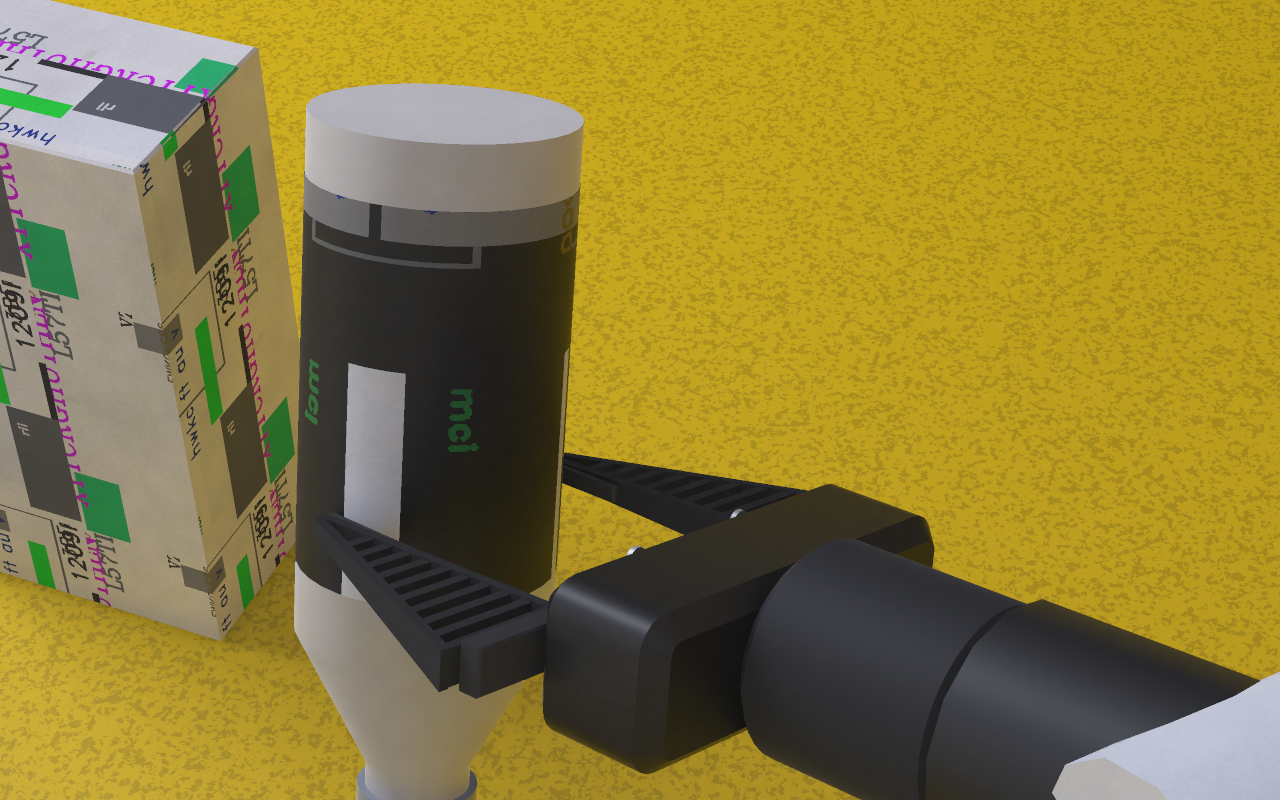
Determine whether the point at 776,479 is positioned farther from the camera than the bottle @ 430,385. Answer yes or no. yes
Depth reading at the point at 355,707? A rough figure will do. 23 inches
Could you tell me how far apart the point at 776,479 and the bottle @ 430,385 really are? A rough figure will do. 10 inches
